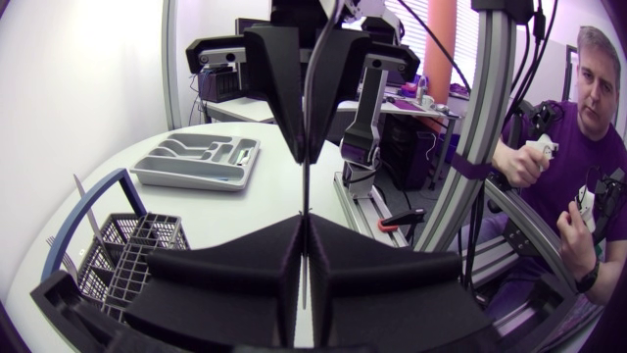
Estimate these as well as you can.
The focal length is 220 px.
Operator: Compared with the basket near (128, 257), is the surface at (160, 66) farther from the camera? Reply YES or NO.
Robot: YES
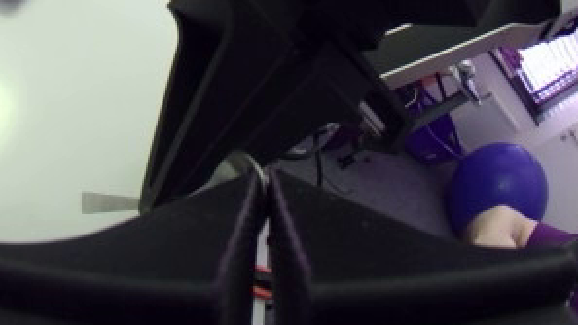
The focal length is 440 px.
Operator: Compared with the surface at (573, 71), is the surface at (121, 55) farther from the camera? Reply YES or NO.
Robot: NO
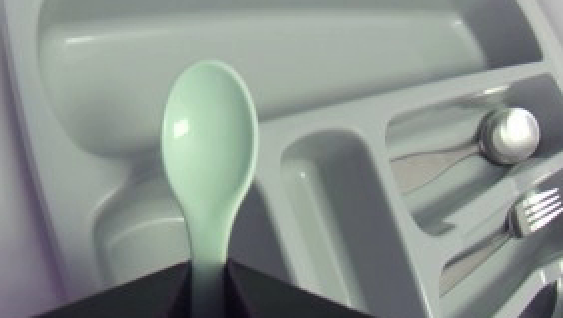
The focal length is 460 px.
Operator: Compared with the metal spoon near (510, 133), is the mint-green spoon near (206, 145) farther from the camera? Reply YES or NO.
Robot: NO
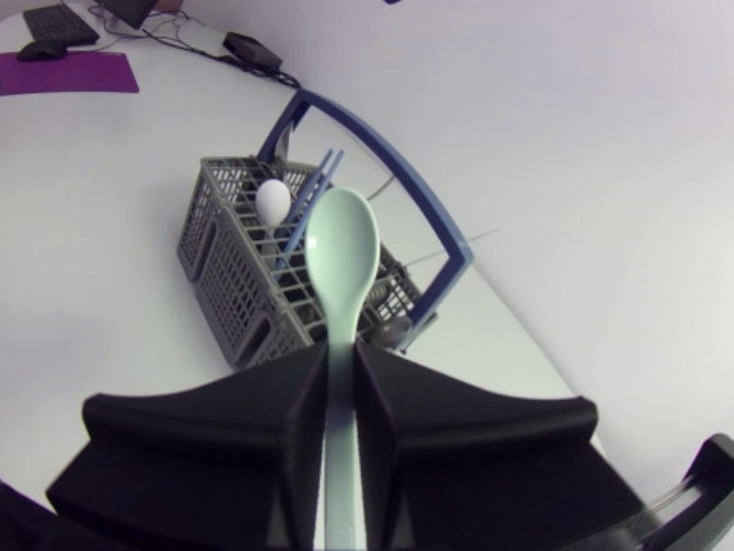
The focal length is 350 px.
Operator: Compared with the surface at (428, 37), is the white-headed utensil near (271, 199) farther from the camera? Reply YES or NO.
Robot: NO
